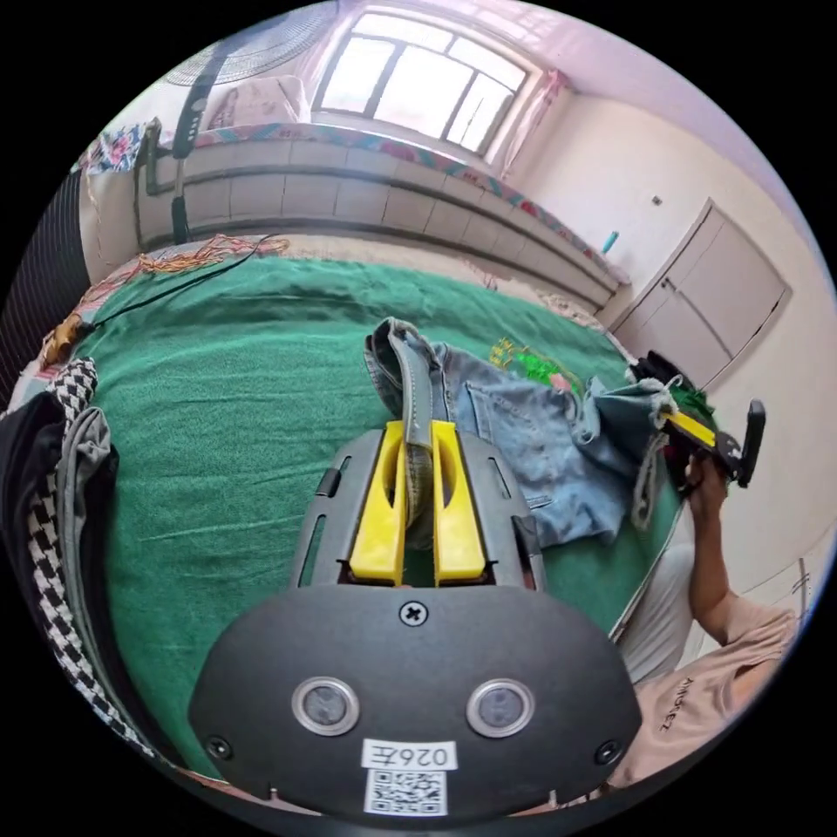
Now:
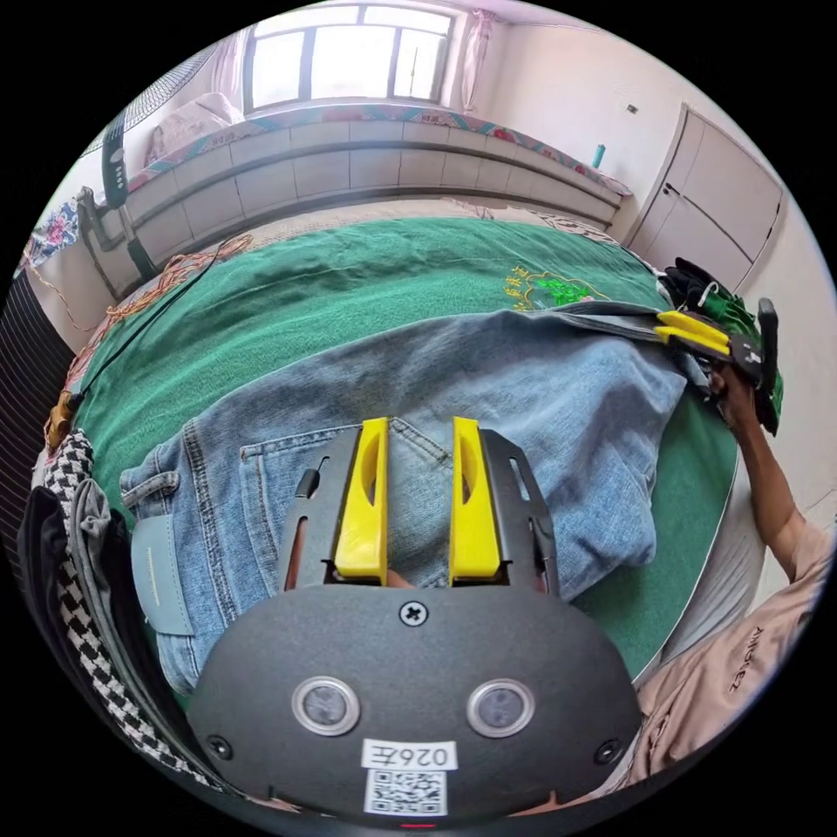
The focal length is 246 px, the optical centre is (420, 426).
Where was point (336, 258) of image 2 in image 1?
[362, 293]
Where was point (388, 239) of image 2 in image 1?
[406, 288]
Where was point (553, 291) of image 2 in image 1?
[527, 365]
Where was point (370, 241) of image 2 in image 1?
[392, 286]
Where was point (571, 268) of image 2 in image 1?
[549, 347]
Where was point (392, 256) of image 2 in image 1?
[406, 305]
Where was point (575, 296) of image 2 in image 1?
[546, 372]
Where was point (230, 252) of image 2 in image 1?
[267, 250]
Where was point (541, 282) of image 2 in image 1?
[520, 356]
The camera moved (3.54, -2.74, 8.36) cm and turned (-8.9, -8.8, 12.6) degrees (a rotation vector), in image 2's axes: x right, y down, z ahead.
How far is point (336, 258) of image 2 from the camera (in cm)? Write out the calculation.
Same point in image 1: (362, 293)
Lens distortion: too large to triangulate
Depth ≈ 42.8 cm
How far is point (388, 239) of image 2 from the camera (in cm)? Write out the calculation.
Same point in image 1: (406, 288)
Lens distortion: too large to triangulate
Depth ≈ 47.4 cm
